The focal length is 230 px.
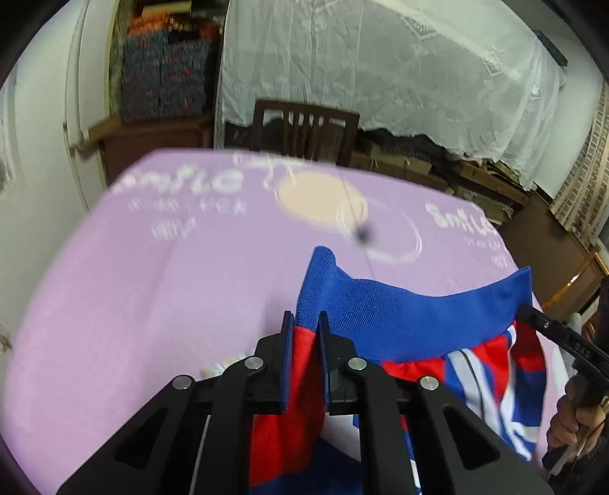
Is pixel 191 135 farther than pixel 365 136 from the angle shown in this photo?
No

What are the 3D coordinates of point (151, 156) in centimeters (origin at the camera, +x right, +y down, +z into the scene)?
(-31.5, -20.7, 36.8)

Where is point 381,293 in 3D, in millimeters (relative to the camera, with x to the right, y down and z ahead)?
(52, 24, 153)

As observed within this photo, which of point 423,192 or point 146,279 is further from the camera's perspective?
point 423,192

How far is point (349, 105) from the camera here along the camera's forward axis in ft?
2.540

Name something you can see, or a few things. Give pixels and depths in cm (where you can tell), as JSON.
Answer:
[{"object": "lilac table cover", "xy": [152, 286], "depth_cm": 20.0}, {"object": "dark wooden chair", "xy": [304, 127], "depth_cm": 73.3}, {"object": "white lace drape", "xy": [380, 68]}]

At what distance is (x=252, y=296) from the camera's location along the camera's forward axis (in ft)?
0.727

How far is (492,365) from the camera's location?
0.149 metres

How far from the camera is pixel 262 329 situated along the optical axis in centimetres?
19.9

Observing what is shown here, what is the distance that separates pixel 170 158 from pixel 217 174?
0.131 metres

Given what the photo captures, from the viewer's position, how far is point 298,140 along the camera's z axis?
79.3 cm

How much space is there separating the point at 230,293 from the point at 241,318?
30 millimetres

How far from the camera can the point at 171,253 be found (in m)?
0.234

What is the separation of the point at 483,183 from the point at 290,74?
1.098 meters

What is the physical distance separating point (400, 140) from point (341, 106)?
13.02 inches

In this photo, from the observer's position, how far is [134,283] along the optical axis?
19.5cm

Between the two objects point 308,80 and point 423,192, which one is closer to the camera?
point 423,192

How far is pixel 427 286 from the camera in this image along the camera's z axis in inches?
11.13
